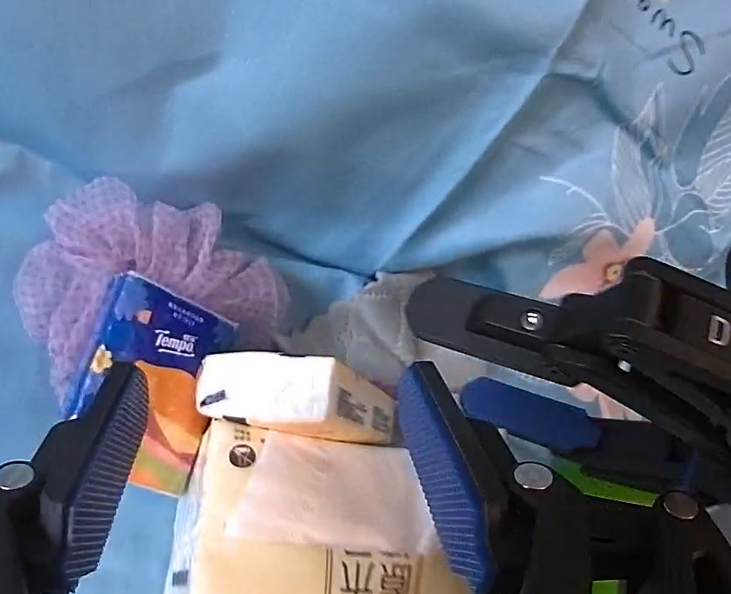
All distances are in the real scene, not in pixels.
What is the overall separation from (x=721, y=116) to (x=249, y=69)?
307 millimetres

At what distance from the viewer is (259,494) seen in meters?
0.17

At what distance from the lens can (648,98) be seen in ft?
0.86

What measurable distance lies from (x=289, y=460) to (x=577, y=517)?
123mm

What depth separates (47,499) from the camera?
66mm

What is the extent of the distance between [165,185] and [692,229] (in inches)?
13.44

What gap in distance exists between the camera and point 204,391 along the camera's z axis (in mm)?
188

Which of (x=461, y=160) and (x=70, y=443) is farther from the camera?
(x=461, y=160)

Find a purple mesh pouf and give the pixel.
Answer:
(141, 257)

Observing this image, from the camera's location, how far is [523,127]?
0.25 m

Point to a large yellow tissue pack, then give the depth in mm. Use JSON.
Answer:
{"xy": [323, 586], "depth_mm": 158}

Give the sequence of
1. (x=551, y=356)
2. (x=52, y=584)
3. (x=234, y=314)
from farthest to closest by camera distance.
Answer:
(x=234, y=314) → (x=551, y=356) → (x=52, y=584)

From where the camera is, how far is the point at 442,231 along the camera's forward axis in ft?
0.93

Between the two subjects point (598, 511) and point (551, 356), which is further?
point (551, 356)

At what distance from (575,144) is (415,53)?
11.3 cm

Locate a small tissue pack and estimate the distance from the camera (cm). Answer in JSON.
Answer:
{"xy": [293, 395], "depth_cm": 17.6}

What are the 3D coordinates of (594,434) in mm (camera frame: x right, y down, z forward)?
(88, 53, 186)

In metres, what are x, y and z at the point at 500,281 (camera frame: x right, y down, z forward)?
(0.083, -0.008, 0.322)

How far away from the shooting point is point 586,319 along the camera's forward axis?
11.5cm

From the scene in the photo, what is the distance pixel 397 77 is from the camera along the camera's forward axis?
217 millimetres

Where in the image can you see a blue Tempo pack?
[150, 361]
